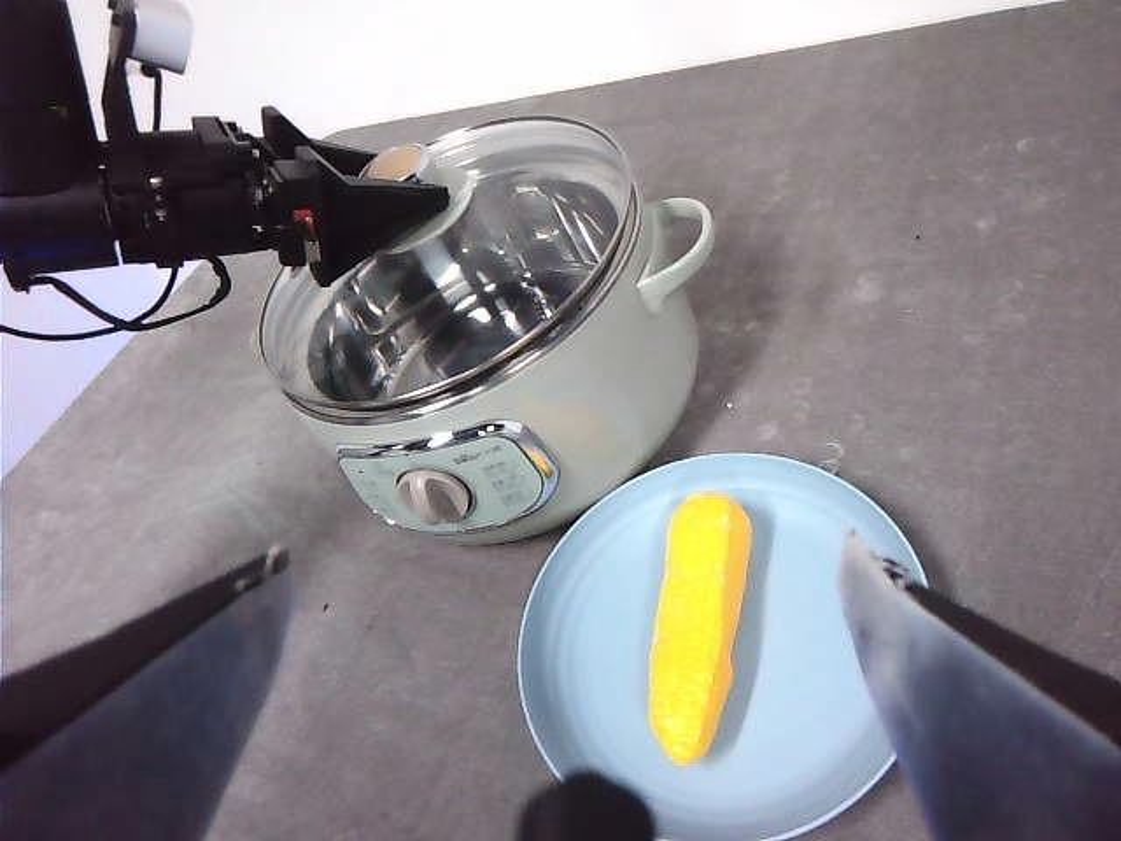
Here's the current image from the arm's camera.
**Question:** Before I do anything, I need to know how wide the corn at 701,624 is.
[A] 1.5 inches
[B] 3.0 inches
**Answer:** A

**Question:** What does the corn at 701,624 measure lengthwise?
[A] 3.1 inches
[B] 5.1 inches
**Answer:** B

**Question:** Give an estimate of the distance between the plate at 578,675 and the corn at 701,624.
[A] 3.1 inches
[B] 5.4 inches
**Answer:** A

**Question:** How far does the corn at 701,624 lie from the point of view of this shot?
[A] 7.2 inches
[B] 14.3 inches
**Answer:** B

